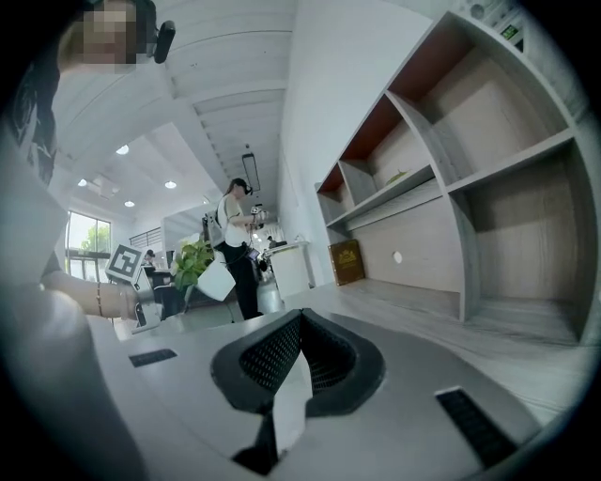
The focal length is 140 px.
Operator: distance from camera to the flowers at <191, 260>? (Unit: m) Just the number.
Robot: 0.22
Operator: distance from camera to the point at <211, 268>? (Unit: m) Just the number.
Robot: 0.25
Operator: distance from camera to the point at <223, 245>? (Unit: m) Just the number.
Robot: 1.25
